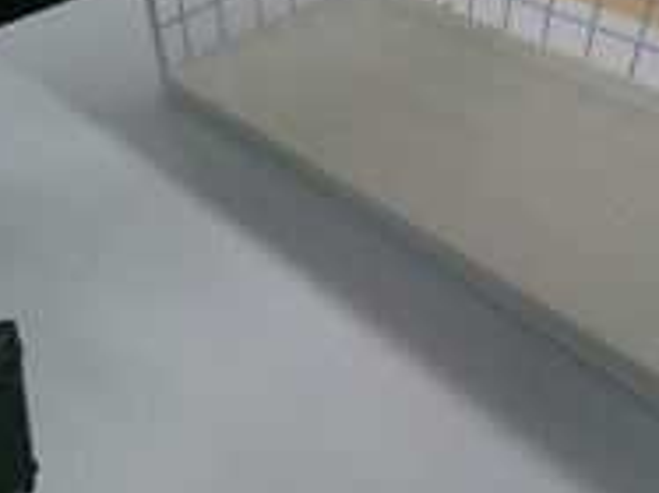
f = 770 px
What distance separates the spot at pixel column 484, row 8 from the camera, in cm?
46.3cm
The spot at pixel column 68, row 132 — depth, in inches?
15.6in
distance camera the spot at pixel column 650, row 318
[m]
0.264m
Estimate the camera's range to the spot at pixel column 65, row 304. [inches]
11.9in
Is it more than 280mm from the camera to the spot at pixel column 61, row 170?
Yes
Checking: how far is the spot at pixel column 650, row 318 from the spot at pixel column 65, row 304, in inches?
8.6in
